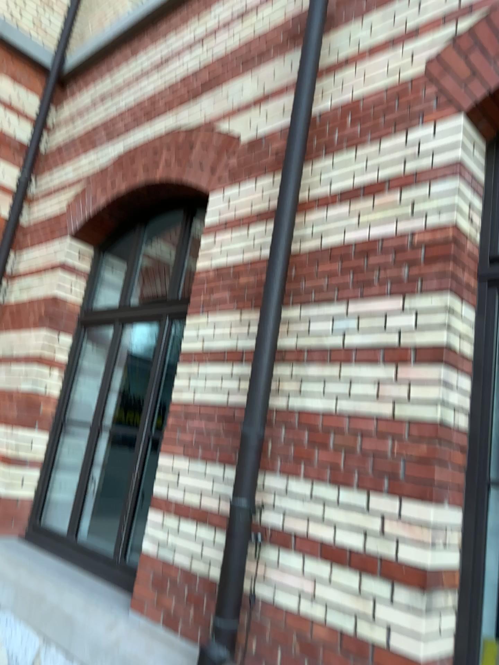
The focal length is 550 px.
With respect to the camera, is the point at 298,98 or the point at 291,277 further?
the point at 298,98

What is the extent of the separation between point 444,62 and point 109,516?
368cm

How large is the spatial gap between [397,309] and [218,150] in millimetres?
1835

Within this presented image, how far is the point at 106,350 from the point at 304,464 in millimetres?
2447

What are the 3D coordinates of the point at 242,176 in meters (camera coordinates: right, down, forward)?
(-0.04, -0.88, 3.26)

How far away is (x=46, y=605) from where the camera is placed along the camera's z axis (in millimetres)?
3197

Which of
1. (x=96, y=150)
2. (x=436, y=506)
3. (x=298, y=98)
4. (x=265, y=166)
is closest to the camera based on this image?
(x=436, y=506)

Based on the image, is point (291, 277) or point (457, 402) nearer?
point (457, 402)

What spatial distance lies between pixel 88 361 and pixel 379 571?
3298 millimetres

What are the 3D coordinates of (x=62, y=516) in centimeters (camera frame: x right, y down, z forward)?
(-145, 149, 429)

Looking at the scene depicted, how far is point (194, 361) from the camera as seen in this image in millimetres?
3033

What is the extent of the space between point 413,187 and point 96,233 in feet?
9.55

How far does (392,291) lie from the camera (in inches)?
90.4

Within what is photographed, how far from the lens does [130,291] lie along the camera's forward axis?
4.30 m

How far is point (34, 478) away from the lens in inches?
167

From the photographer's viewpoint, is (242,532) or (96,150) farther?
(96,150)

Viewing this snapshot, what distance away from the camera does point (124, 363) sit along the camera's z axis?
13.7 feet

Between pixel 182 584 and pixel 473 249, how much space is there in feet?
6.47

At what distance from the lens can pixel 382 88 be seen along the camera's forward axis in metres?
2.68

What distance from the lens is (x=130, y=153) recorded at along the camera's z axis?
14.4 ft

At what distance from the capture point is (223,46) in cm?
388

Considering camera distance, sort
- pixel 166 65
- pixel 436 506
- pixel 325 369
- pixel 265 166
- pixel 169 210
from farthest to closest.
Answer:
1. pixel 166 65
2. pixel 169 210
3. pixel 265 166
4. pixel 325 369
5. pixel 436 506

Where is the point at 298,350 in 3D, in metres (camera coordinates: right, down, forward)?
(0.23, 0.12, 2.53)
